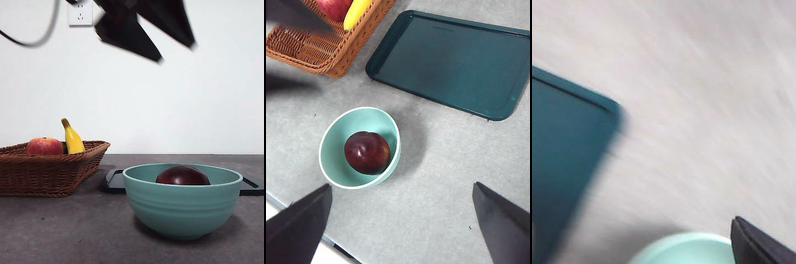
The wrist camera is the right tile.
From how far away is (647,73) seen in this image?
398mm

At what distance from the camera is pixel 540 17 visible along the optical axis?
425 mm

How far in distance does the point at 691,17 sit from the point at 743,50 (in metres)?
0.07

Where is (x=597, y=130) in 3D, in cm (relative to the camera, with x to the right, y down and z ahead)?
(-6.3, -0.2, 35.5)

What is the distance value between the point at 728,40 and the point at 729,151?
0.454ft

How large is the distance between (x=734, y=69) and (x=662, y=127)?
0.351 feet

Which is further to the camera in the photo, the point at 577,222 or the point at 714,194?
the point at 714,194

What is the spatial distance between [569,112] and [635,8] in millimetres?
159

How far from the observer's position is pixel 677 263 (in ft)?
0.92

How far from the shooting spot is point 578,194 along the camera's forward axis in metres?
0.32

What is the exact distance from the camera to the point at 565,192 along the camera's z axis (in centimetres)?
32.2

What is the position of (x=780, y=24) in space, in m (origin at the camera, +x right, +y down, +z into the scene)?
(0.132, -0.122, 0.446)

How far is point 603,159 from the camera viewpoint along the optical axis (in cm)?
34.5

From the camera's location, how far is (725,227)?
0.32m

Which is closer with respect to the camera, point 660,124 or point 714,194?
point 714,194

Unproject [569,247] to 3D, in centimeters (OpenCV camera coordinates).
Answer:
(-7.7, 9.5, 30.4)

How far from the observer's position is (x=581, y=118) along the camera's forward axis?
14.18 inches

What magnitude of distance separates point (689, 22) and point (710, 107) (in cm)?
11.5

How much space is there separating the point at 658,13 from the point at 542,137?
0.660ft

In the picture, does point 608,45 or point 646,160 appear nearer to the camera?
point 646,160

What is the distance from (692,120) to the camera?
37.4 cm

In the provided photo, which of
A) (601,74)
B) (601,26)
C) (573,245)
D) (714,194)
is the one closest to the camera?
(573,245)

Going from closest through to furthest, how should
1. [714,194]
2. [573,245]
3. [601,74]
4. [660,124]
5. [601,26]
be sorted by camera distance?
[573,245] → [714,194] → [660,124] → [601,74] → [601,26]
